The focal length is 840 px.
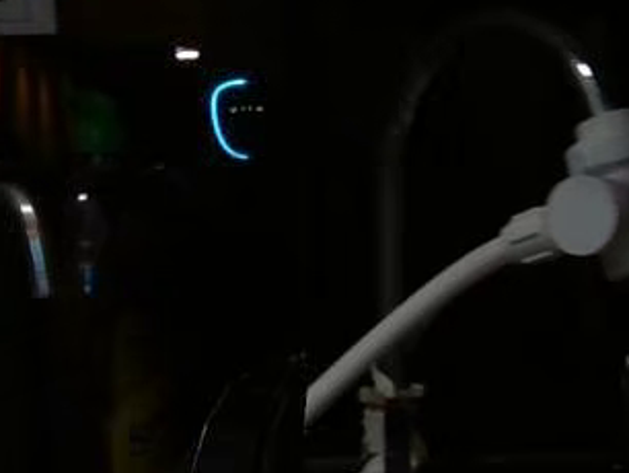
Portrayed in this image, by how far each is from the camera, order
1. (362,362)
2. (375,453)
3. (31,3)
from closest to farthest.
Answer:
(362,362) → (375,453) → (31,3)

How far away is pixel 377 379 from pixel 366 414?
0.080 feet

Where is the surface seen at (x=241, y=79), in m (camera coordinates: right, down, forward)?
(-0.043, -0.095, 0.511)

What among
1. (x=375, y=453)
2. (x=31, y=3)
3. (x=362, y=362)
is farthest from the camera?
(x=31, y=3)

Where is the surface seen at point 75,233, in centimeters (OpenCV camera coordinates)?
(-12.3, -0.1, 44.7)

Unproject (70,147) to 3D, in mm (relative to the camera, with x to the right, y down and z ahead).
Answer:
(-128, -47, 461)

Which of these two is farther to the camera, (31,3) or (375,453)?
(31,3)

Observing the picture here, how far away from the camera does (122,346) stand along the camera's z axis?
44.5 centimetres

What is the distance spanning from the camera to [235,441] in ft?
0.274

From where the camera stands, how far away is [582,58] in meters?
0.320

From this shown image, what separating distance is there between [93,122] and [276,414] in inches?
15.65

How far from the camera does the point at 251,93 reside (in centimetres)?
51.2

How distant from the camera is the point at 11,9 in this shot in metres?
0.511

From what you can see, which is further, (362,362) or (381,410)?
(381,410)

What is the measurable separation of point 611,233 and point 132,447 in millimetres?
285

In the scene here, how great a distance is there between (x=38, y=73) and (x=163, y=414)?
21.7 cm

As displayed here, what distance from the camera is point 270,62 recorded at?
509mm

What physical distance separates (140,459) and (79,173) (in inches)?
6.12

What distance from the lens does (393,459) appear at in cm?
42.1

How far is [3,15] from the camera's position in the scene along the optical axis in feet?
1.680

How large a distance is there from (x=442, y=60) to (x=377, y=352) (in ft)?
0.497

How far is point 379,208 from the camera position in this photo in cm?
44.7

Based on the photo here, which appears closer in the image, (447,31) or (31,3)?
(447,31)
